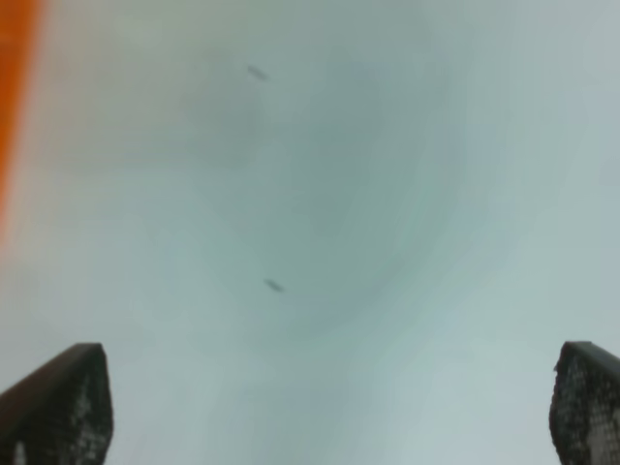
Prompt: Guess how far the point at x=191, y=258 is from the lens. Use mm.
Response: 332 mm

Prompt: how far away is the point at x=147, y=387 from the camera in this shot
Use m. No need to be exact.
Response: 0.34 m

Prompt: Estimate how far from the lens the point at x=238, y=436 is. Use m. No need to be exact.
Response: 0.34 m

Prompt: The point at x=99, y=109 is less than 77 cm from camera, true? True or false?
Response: true

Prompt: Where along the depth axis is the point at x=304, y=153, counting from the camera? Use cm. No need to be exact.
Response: 33 cm

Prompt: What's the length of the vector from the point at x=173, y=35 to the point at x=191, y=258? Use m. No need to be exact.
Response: 0.12 m

